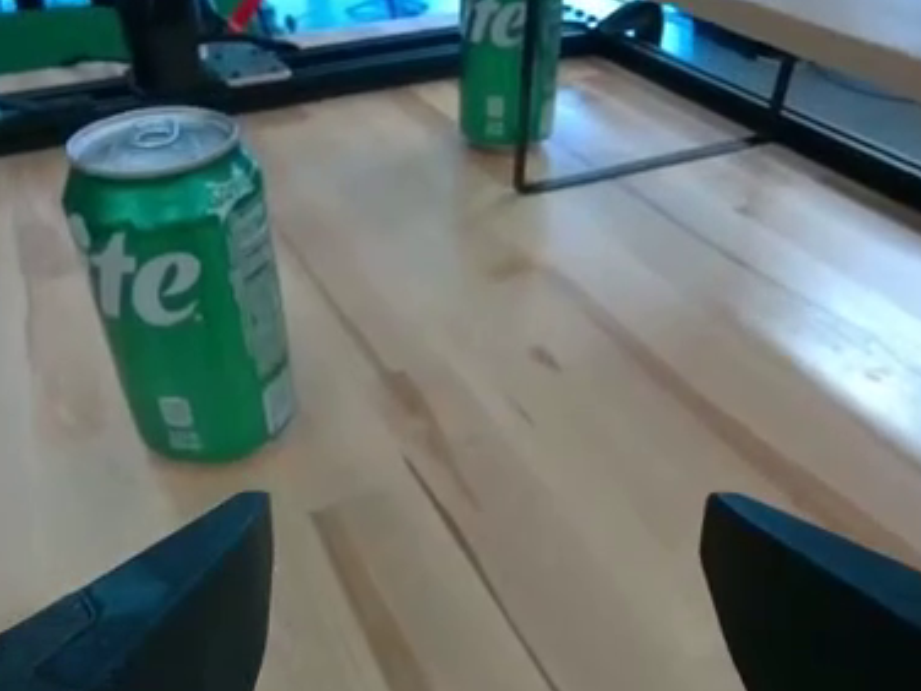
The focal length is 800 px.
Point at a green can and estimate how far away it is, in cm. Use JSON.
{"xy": [162, 192], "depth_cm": 24.3}
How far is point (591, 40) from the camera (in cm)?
69.8
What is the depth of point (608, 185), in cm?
50.5
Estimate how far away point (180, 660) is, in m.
0.074
